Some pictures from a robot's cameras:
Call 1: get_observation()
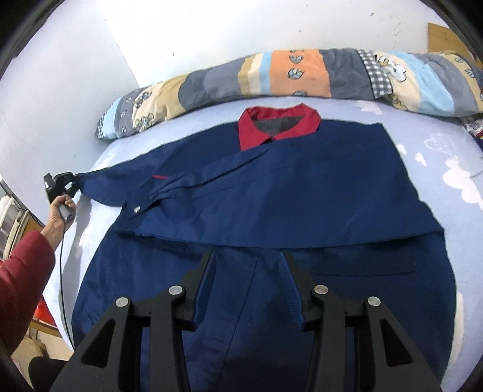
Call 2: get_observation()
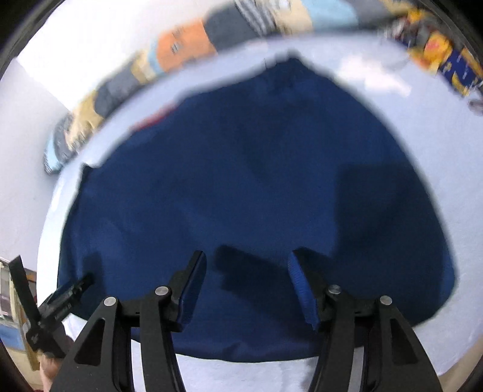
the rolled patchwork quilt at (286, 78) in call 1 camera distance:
16.2 in.
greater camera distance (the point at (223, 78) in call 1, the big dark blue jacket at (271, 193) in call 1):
The point at (223, 78) in call 1.
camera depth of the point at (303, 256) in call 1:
7.2 in.
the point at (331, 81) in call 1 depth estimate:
14.5 in.
